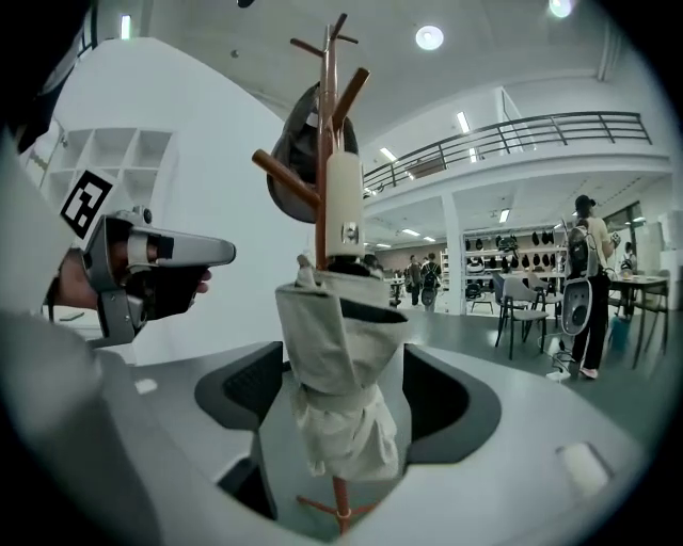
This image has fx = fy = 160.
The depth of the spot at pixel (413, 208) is 338 centimeters.
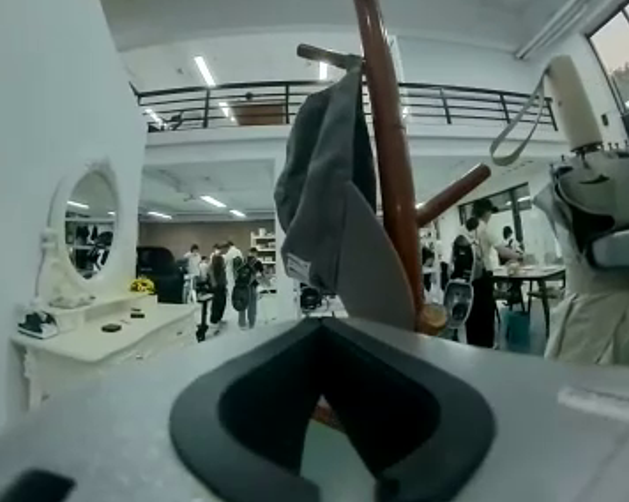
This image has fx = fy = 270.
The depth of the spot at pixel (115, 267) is 136 centimeters.
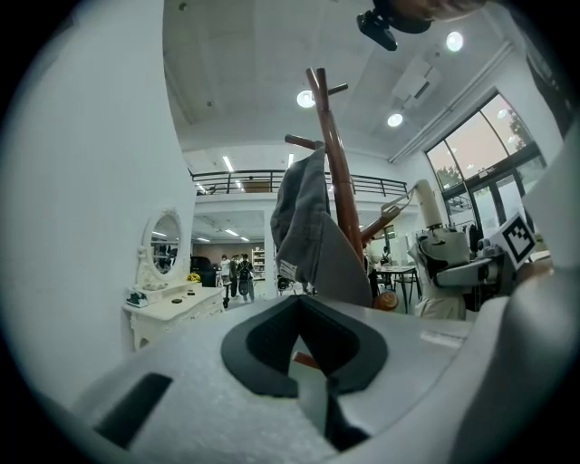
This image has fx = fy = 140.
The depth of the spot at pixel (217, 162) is 497 centimeters.
